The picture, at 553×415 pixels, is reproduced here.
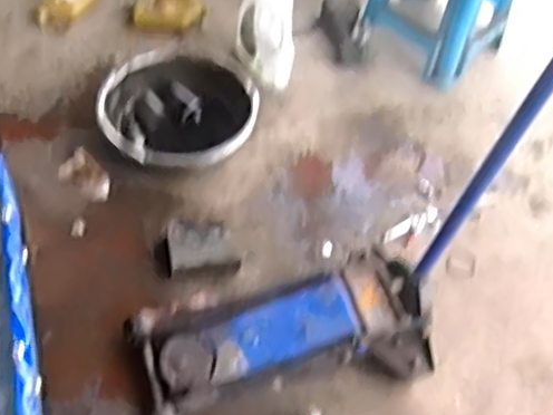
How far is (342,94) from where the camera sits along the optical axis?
203.2 cm

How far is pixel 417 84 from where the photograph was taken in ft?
6.844

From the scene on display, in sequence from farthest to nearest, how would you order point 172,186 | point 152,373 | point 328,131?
point 328,131 → point 172,186 → point 152,373

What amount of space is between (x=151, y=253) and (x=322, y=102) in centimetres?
68.3

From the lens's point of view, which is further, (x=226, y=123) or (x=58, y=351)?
(x=226, y=123)

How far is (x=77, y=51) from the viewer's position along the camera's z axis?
2049mm

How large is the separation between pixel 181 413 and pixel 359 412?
368mm

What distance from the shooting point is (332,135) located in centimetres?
194.2

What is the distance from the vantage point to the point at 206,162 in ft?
5.591

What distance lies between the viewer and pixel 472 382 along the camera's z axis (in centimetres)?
153.3

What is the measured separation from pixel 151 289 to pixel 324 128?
684 mm

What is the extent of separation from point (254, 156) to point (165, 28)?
53.7 cm

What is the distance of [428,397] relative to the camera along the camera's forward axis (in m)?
1.540

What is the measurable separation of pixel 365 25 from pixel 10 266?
1380mm

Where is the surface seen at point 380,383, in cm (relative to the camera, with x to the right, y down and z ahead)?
(22.3, 37.6, 152.2)

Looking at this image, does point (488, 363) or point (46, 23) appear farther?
point (46, 23)

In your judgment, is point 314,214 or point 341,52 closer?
point 314,214

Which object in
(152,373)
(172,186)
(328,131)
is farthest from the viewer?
(328,131)

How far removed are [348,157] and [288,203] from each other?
231 millimetres

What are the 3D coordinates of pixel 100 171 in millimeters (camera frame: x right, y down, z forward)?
(-436, -90, 1779)

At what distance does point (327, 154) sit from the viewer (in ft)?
6.268

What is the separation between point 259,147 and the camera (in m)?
1.880

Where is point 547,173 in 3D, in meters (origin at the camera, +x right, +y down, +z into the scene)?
(0.740, -0.093, 1.927)
